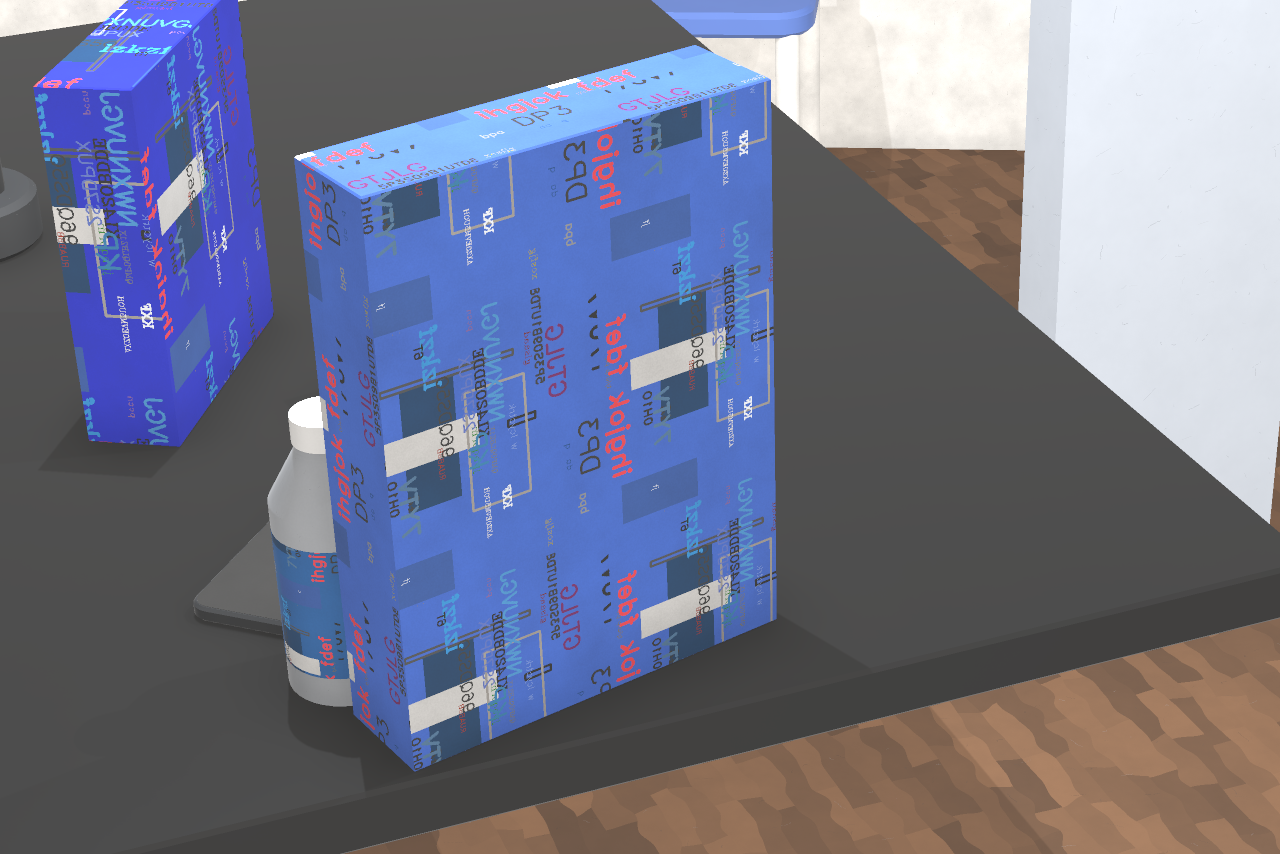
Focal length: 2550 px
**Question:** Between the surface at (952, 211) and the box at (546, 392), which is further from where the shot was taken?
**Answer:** The surface at (952, 211) is more distant.

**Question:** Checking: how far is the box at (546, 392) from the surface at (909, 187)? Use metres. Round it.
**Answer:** Just about 2.55 metres.

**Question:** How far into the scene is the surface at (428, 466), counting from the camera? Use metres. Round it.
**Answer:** Around 1.06 metres.

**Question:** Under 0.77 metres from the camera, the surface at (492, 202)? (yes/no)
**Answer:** no

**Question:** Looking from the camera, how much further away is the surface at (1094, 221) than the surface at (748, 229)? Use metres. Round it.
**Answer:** About 1.30 metres further away.

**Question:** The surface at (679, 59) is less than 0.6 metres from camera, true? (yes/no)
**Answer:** no

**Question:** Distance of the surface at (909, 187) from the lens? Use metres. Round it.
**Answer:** Depth: 3.58 metres.

